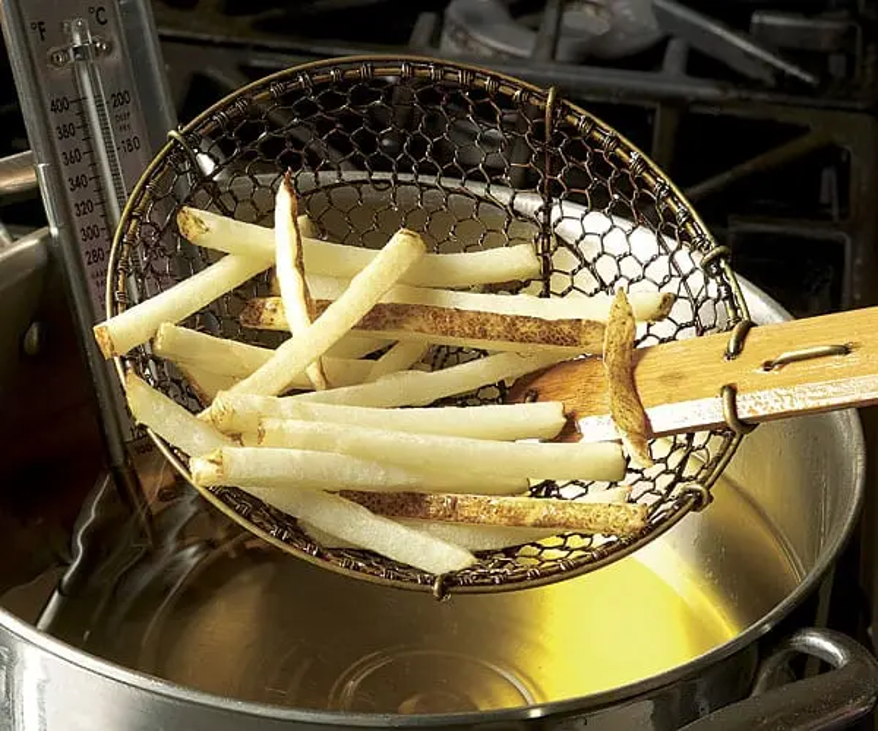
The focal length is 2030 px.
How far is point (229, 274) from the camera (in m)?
0.547
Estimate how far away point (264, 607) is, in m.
0.617
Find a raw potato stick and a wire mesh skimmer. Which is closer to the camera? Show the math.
Raw potato stick: at (449, 451), depth ≈ 50.1 cm
Wire mesh skimmer: at (454, 202), depth ≈ 63.9 cm
Comparison: 50.1 < 63.9
Closer: raw potato stick
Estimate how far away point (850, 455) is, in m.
0.535
